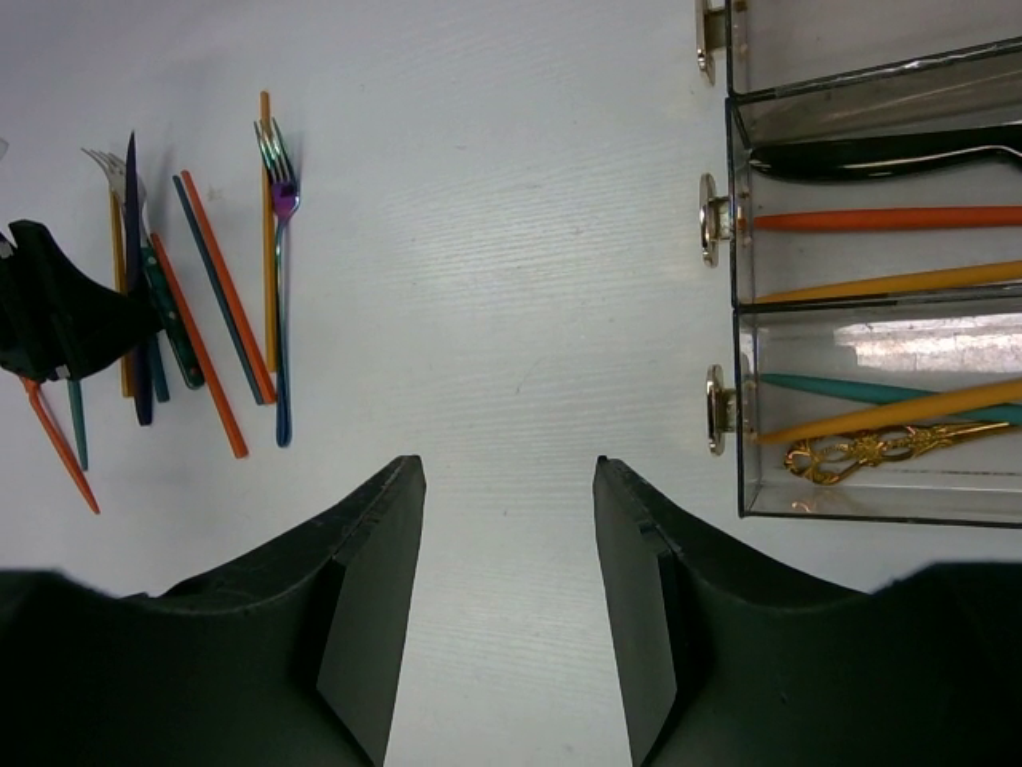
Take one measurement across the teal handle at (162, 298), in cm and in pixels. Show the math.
Physical span: about 11.5 cm
Endpoints: (142, 248), (199, 387)
Apparent span = sqrt((199 - 142)^2 + (387 - 248)^2) = 150 px
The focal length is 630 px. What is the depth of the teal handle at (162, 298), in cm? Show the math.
Distance from the camera = focal length * physical span / apparent span = 630 * 11.5 / 150 = 48.3 cm
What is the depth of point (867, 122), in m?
0.265
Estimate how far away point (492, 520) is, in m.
0.352
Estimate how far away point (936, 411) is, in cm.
24.8
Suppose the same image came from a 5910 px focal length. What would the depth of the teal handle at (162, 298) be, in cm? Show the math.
Distance from the camera = focal length * physical span / apparent span = 5910 * 11.5 / 150 = 453.1 cm
